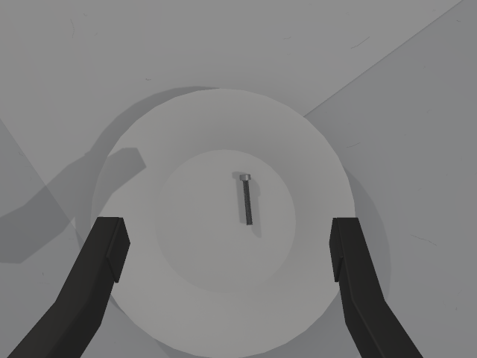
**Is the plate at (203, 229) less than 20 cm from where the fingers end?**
yes

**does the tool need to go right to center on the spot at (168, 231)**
no

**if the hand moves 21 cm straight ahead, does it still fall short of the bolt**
no

